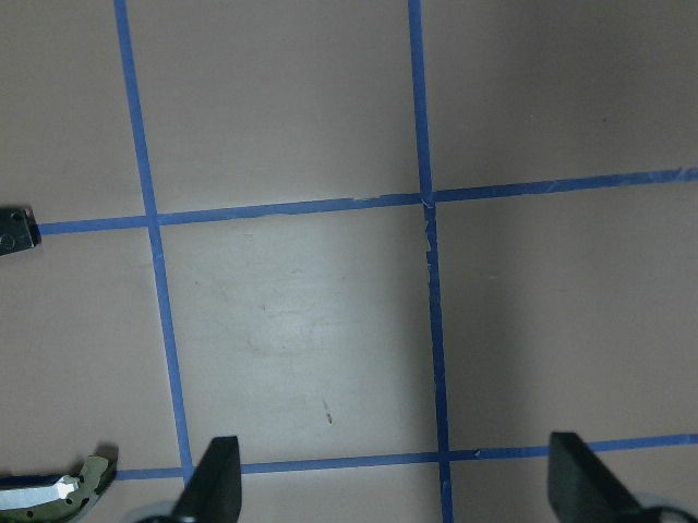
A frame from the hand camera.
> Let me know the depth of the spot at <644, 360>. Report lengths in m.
0.448 m
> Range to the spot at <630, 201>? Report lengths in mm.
427 mm
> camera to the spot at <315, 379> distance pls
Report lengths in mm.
461 mm
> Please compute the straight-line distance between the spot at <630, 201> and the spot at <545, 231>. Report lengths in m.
0.074 m
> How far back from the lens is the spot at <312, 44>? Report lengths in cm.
41.5 cm
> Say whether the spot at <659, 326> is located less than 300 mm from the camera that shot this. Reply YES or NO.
NO
